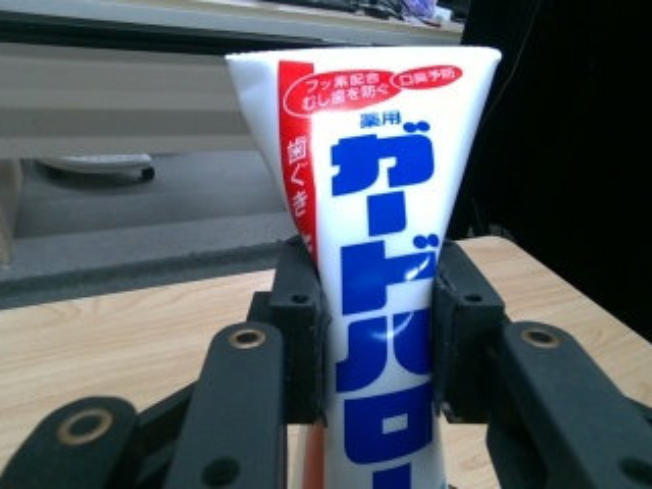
Input: Am I right that point x=520, y=400 is closer to the camera than the white-and-blue toothpaste tube at x=377, y=296, or not? Return JSON.
Output: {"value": true}
